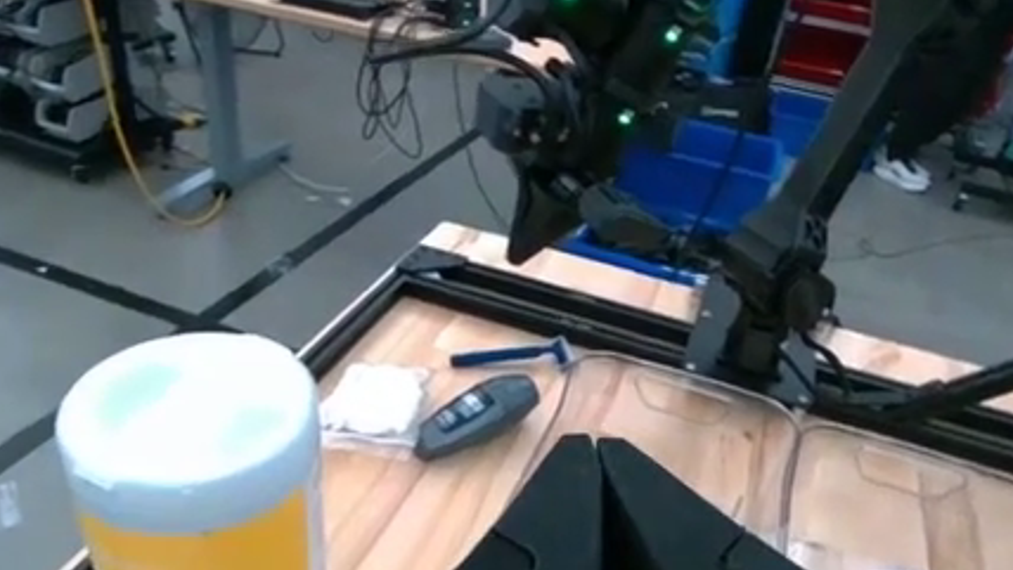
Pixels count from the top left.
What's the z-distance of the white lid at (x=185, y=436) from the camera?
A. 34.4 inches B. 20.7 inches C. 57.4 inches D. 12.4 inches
D
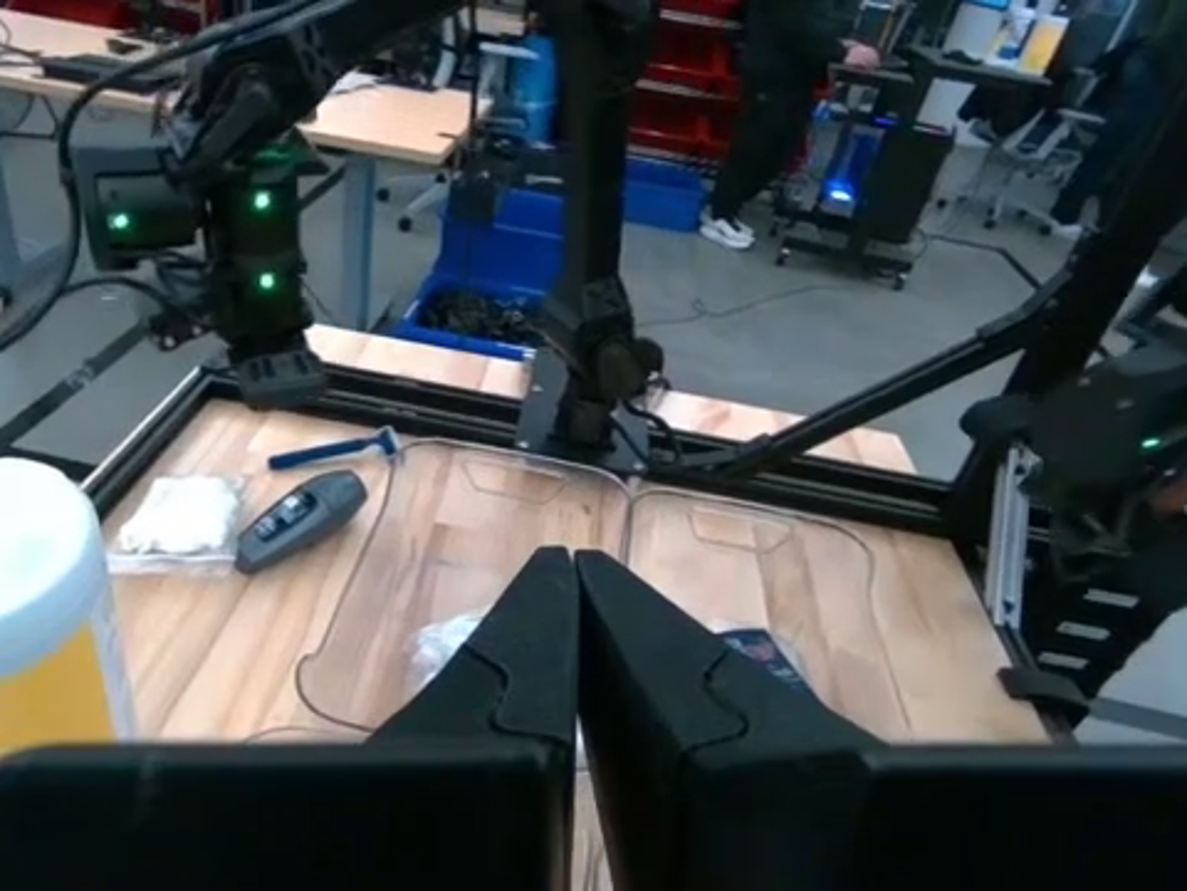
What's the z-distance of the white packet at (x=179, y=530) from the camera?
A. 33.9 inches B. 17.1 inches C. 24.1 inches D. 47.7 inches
C
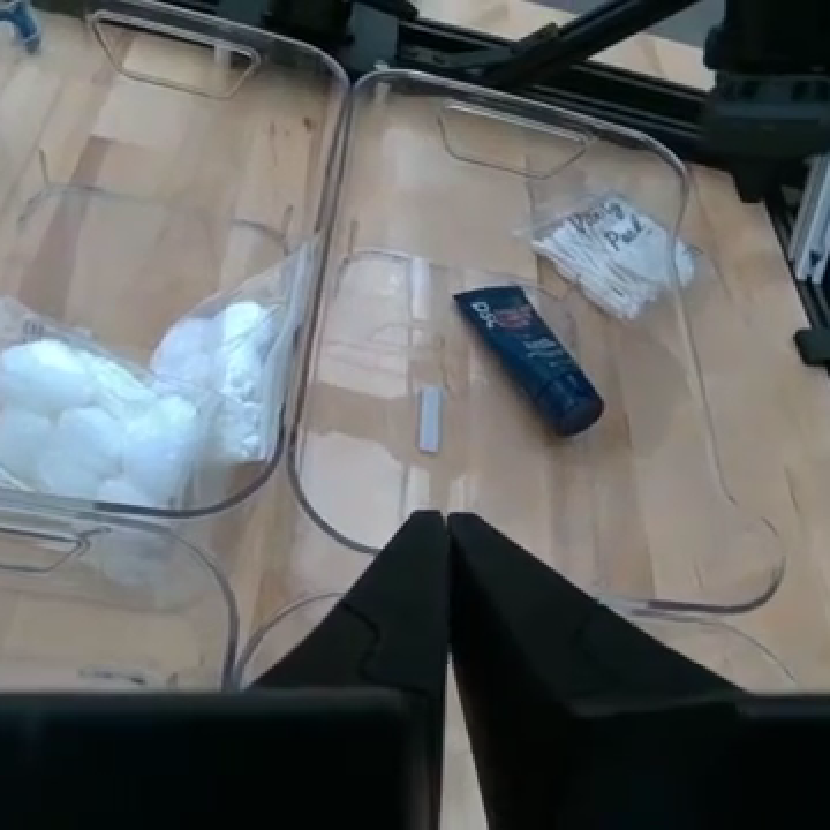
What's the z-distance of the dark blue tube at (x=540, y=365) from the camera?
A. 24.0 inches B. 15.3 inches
B
